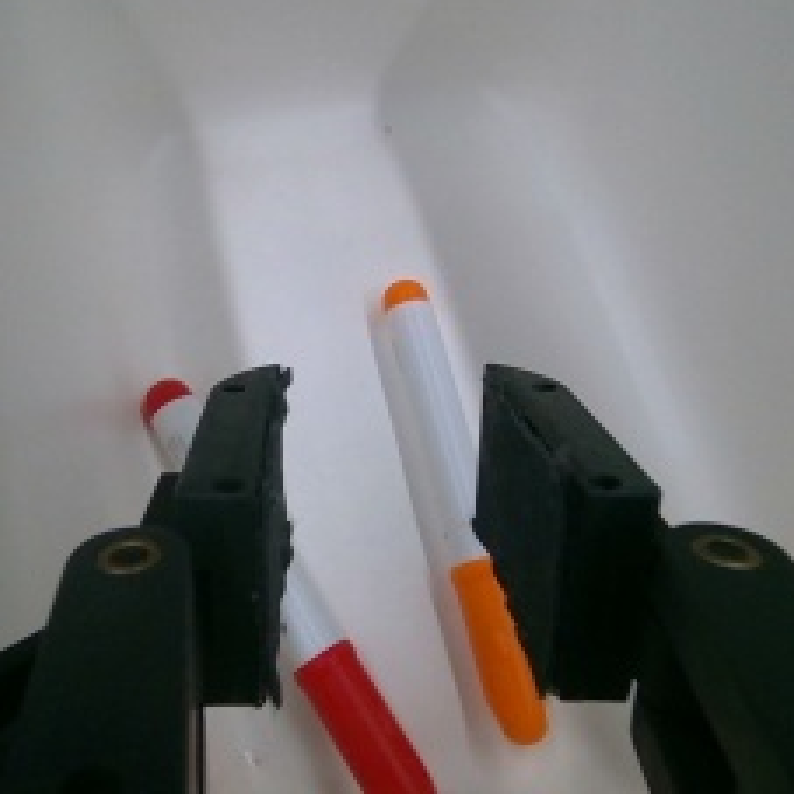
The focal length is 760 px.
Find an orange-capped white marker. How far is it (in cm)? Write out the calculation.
Location: (435, 463)
Edge pixels: (386, 288), (515, 742)
Apparent size = sqrt((515 - 386)**2 + (742 - 288)**2) = 472 px
Physical size ~ 13.9 cm
Distance from the camera = focal length * physical size / apparent size = 760 * 13.9 / 472 = 22.4 cm
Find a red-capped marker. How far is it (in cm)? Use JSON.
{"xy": [351, 697], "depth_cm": 19.9}
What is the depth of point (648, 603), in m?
0.07
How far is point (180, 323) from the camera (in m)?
0.24
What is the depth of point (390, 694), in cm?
20.7
